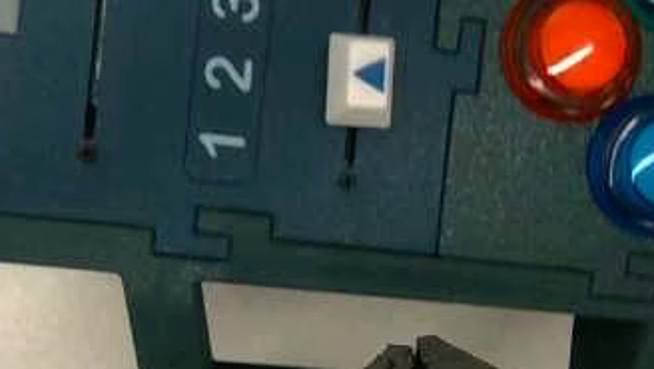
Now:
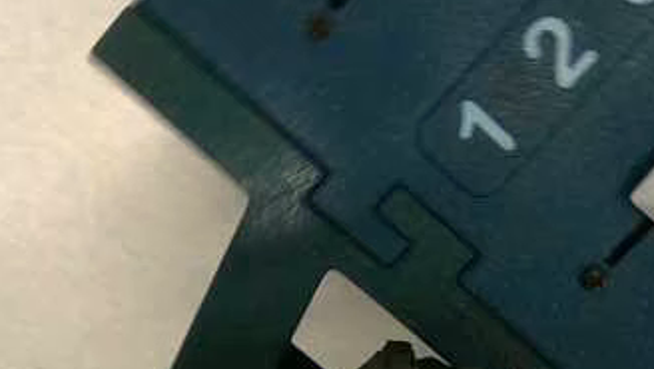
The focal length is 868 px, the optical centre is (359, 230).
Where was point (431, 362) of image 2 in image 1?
on the gripper
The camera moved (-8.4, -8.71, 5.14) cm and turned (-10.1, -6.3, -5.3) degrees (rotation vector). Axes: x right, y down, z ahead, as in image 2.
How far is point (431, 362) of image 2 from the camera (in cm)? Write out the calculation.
In image 1: it moves with the camera, so can't triangulate
Depth ≈ 12.7 cm
